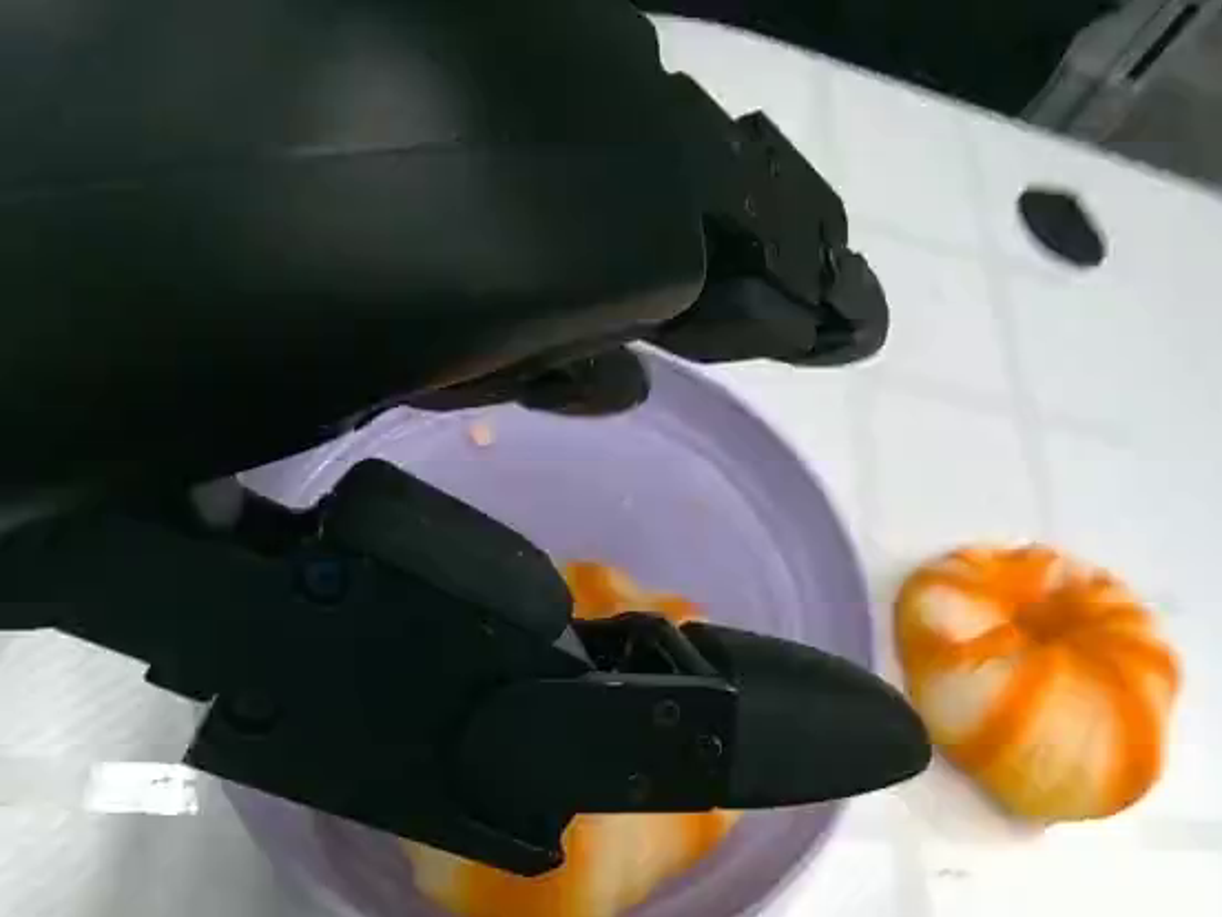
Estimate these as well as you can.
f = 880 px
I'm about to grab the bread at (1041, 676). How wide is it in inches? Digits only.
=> 3.7
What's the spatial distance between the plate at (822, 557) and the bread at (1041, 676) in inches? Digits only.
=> 3.2
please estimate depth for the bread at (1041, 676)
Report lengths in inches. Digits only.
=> 11.0
